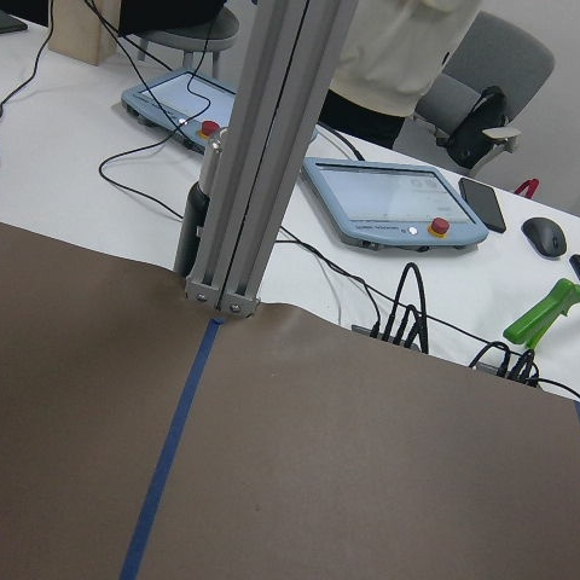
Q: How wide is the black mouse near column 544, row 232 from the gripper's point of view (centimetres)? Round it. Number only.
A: 8
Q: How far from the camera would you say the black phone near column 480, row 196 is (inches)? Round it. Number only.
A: 39
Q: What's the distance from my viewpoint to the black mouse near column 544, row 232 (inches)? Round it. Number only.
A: 37
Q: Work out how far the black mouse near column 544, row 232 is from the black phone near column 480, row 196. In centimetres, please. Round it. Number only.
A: 13
